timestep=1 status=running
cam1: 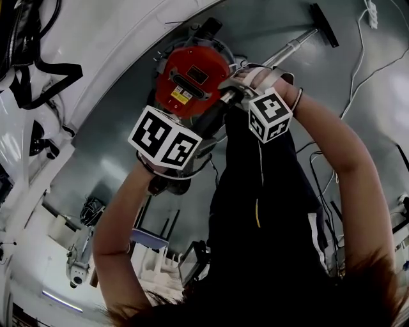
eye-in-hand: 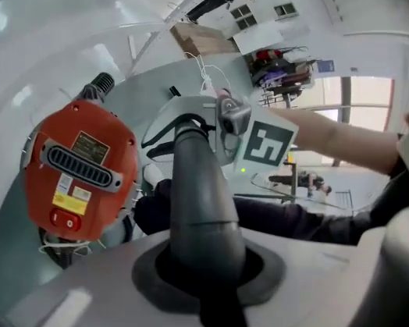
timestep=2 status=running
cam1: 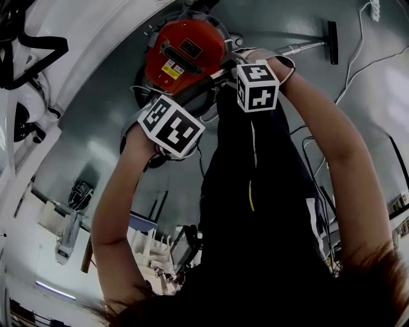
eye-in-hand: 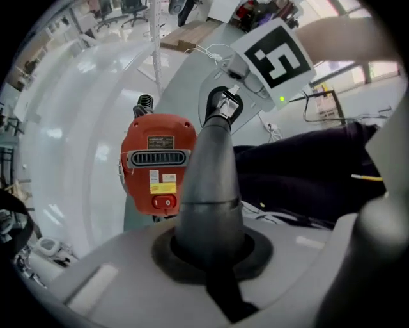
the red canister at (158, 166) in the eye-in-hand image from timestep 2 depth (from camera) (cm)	16.7
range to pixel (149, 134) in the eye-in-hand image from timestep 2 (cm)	19.3
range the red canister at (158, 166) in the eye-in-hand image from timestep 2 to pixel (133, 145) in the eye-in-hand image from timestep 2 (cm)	8.8
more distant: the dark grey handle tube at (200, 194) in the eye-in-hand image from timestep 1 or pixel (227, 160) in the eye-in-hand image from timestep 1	pixel (227, 160) in the eye-in-hand image from timestep 1
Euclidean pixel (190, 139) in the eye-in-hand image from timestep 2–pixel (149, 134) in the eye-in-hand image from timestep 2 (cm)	9.7
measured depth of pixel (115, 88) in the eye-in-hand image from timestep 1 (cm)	49.8
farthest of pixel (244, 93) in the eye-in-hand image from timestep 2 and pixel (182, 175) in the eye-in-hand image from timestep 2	pixel (182, 175) in the eye-in-hand image from timestep 2
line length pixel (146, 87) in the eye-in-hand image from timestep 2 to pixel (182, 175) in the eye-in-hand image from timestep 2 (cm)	100.7
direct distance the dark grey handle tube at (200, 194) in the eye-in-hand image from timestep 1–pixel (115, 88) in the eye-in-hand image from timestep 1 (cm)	78.8
